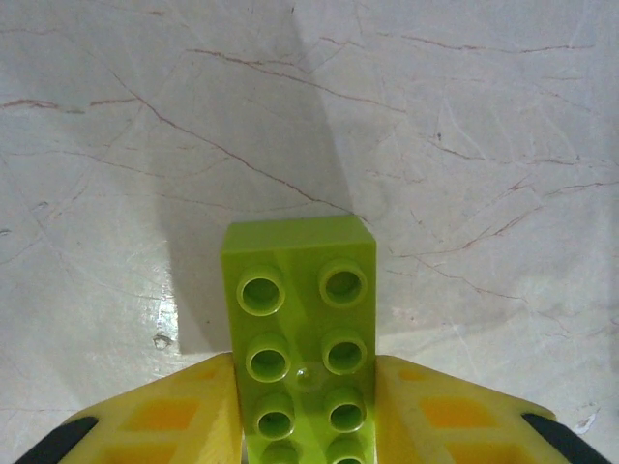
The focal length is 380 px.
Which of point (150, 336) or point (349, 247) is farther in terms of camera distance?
point (150, 336)

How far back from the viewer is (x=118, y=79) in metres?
0.079

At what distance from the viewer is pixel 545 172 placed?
9.4 centimetres

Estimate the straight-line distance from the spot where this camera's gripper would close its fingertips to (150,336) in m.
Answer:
0.043

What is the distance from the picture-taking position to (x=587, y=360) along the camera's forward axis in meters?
0.115

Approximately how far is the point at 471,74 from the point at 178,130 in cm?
6.7

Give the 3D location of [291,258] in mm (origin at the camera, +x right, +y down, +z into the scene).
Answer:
(-3, 5, 77)

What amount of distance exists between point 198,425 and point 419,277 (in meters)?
0.065

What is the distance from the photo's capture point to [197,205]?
3.52 inches

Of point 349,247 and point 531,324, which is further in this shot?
point 531,324

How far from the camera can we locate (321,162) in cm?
8.9

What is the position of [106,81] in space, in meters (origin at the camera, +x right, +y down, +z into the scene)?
(-0.042, -0.032, 0.079)

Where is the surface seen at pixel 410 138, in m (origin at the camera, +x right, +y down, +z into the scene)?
(0.025, -0.022, 0.089)

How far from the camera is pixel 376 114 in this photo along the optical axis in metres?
0.086

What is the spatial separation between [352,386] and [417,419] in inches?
0.99

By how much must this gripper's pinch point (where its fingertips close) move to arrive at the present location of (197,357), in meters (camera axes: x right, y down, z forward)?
(-0.030, -0.002, 0.010)

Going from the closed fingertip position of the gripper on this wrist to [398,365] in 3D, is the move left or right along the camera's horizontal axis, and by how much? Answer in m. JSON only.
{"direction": "right", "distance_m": 0.020}

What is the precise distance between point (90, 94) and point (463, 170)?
0.284ft

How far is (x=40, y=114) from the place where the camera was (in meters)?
0.080

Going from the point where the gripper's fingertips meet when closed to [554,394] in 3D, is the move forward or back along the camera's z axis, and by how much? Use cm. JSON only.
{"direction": "forward", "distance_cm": 2.6}

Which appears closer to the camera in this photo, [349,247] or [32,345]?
[349,247]

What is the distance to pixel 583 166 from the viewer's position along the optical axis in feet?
0.311

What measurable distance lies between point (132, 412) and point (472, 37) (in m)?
0.101

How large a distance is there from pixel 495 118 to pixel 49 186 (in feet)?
0.342

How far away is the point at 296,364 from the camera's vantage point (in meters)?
0.084
